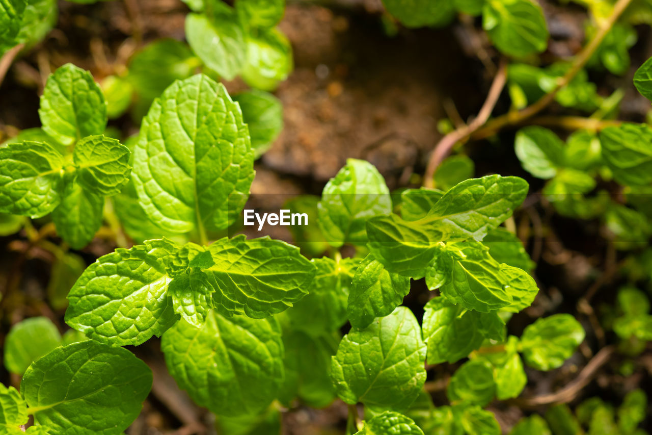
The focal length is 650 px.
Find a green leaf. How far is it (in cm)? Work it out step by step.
Pixel: (193, 158)
Edge pixels: (190, 230), (199, 74)
Span in pixels = √((199 − 190)² + (230 − 74)²) = 156 px
Actual span ≈ 3.9 cm
Depth = focal length × actual span ÷ span in pixels = 650 × 3.9 ÷ 156 = 16.2 cm
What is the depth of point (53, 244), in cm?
21.5
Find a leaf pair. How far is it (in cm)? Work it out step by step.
Pixel: (185, 286)
Edge pixels: (70, 304), (314, 267)
Span in pixels = √((314 − 70)² + (304 − 267)²) = 247 px
Actual span ≈ 5.7 cm
Depth = focal length × actual span ÷ span in pixels = 650 × 5.7 ÷ 247 = 15.0 cm
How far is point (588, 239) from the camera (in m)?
0.235
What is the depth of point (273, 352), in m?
0.166
